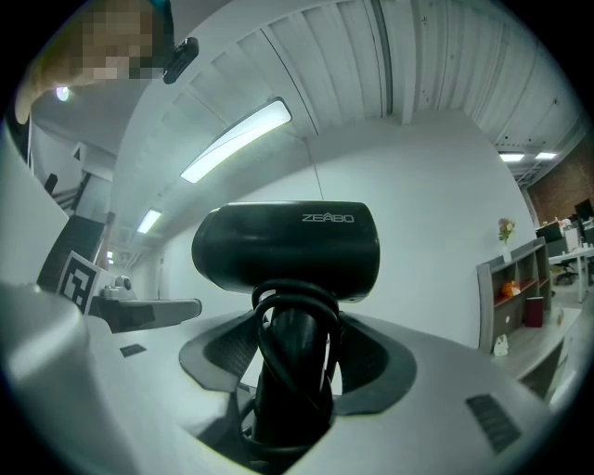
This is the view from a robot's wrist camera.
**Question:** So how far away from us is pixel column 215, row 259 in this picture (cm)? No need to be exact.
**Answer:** About 9 centimeters.

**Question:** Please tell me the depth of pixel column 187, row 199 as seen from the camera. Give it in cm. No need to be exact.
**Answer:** About 189 centimeters.

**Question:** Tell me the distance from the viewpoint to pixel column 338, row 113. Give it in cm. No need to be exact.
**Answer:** About 104 centimeters.

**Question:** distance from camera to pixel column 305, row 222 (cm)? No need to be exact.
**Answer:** About 9 centimeters.

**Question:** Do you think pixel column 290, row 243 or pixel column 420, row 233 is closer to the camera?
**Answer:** Pixel column 290, row 243.

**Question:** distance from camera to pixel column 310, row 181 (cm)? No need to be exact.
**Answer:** About 118 centimeters.

